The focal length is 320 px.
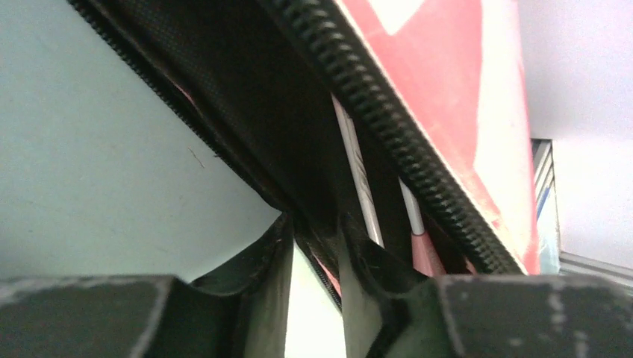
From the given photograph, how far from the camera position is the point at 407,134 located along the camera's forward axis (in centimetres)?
6.2

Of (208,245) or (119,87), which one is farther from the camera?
(208,245)

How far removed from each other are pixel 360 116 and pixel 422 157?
0.59 inches

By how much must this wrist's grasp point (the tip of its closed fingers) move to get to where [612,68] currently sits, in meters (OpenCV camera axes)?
(0.311, -0.136, 0.185)

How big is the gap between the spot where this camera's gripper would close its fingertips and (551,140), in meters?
0.442

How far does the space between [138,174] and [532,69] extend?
43.8 cm

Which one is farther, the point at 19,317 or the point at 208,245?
the point at 208,245

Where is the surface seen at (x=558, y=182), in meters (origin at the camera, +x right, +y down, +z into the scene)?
(0.365, 0.003, 0.482)

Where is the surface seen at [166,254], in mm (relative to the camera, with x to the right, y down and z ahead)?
(-54, 27, 114)

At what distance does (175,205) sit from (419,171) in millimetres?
87

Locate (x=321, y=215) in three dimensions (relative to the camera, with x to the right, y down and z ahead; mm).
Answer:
(1, 16, 145)

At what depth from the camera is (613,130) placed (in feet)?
1.255

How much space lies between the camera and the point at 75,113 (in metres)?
0.091

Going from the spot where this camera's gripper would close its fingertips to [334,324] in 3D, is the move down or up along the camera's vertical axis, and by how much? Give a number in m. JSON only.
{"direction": "down", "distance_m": 0.065}

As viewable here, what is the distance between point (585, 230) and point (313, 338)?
56.9 centimetres

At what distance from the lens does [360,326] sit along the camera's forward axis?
0.073 m

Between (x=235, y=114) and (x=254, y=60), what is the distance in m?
0.020

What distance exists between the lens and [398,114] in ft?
0.201

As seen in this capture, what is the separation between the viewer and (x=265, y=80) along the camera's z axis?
0.115 metres

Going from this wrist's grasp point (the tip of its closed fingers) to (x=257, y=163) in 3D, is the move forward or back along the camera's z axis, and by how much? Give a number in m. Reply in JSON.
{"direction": "back", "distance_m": 0.022}

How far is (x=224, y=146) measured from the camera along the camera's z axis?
0.119 m

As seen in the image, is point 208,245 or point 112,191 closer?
point 112,191

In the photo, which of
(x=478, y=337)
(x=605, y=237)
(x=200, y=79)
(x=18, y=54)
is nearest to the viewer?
(x=478, y=337)

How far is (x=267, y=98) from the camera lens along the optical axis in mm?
118

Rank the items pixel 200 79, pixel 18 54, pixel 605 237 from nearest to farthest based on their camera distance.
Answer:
pixel 18 54
pixel 200 79
pixel 605 237

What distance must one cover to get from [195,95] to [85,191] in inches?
1.76

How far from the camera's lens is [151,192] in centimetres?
10.7
